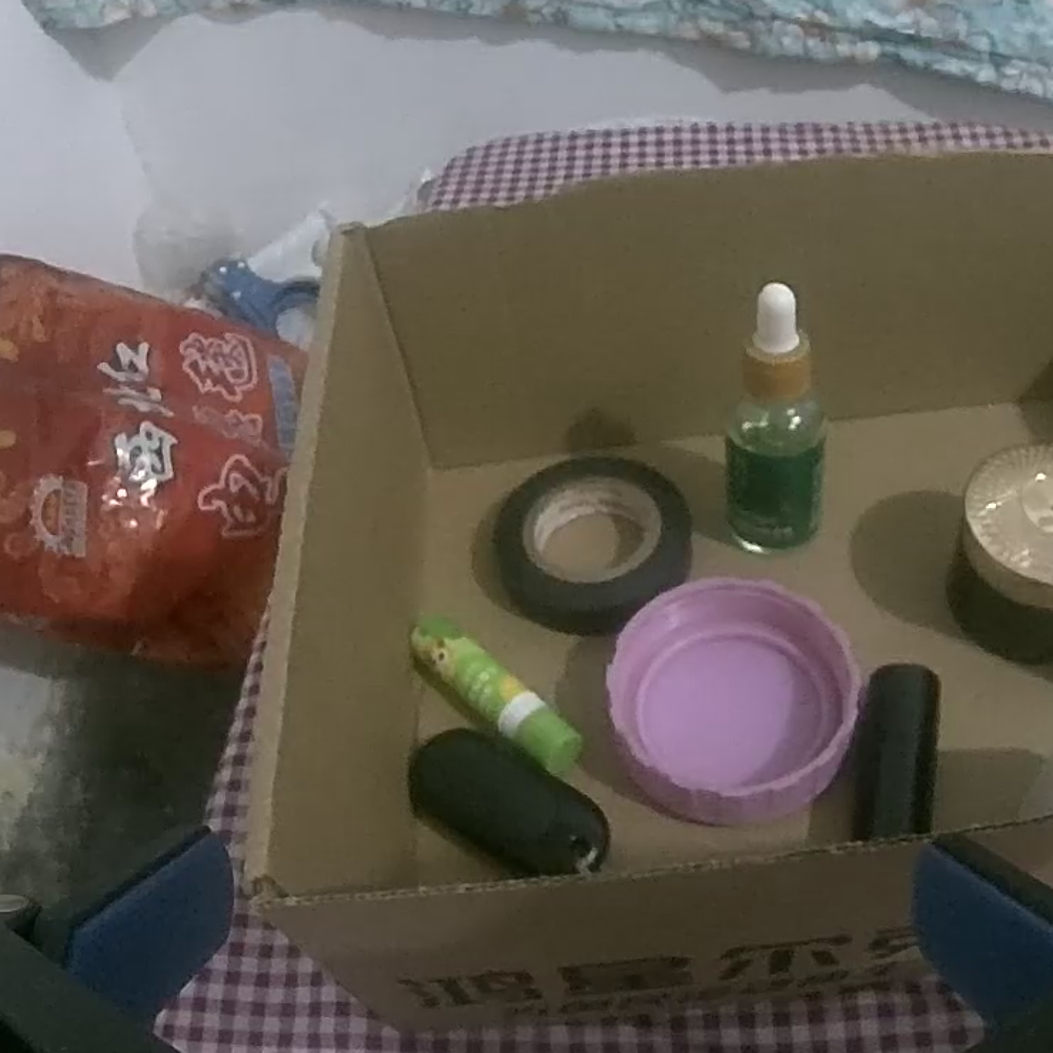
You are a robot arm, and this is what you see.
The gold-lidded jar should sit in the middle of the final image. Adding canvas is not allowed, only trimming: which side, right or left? left
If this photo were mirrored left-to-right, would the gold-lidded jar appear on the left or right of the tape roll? left
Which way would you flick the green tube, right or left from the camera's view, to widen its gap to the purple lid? left
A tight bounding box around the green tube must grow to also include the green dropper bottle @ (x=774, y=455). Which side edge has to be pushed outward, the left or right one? right
